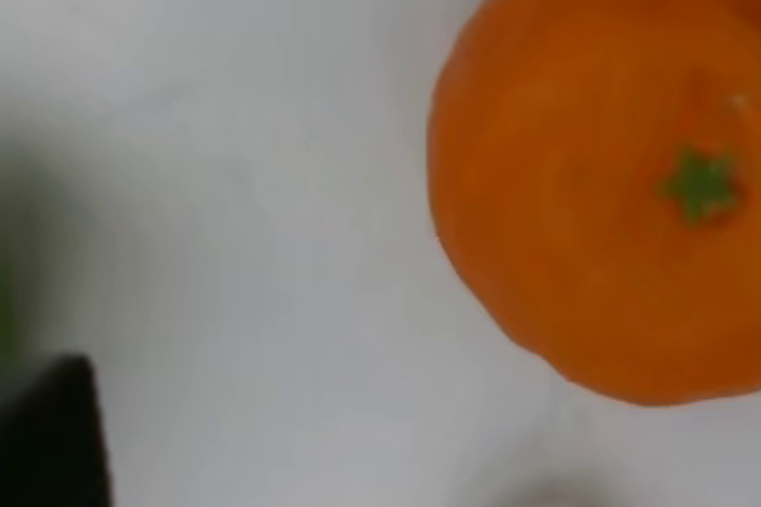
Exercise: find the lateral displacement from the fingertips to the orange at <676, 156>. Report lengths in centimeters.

right 1.1 cm

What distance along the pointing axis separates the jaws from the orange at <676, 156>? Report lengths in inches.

2.7 in

